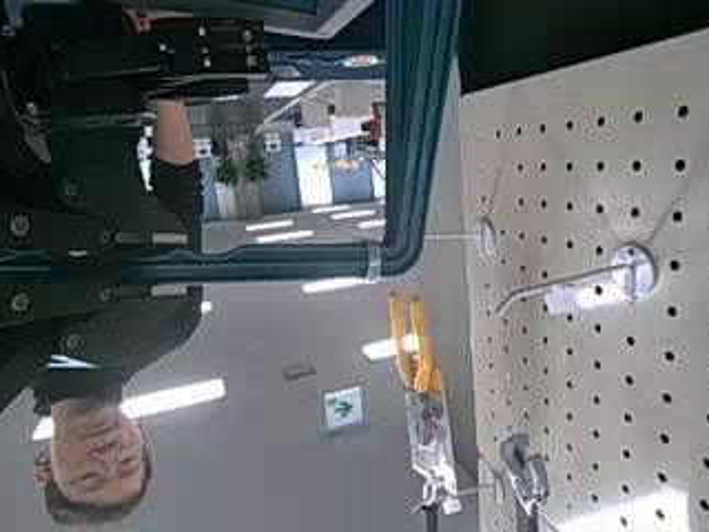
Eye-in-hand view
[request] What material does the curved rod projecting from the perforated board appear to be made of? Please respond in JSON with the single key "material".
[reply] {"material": "metal"}
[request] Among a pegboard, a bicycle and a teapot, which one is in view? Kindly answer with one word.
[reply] Pegboard
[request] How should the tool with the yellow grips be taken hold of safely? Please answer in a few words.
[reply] Firmly, by its yellow grips.
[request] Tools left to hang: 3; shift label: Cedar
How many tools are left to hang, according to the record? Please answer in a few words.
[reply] 3 tools are left.
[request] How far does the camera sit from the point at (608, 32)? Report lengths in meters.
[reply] 0.32 metres or so.
